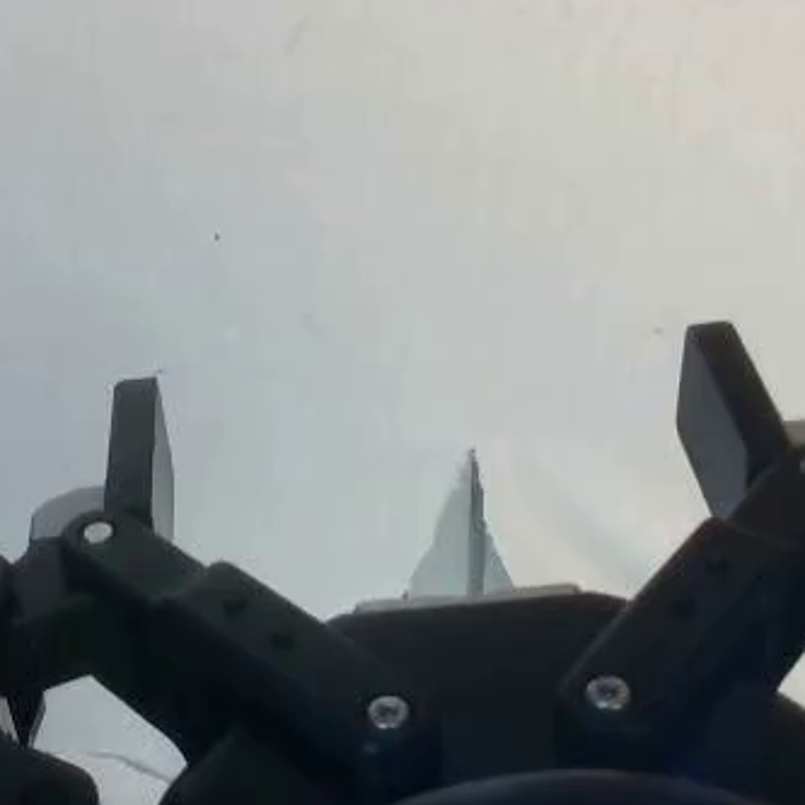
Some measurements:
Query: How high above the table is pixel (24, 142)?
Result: 0.000 metres
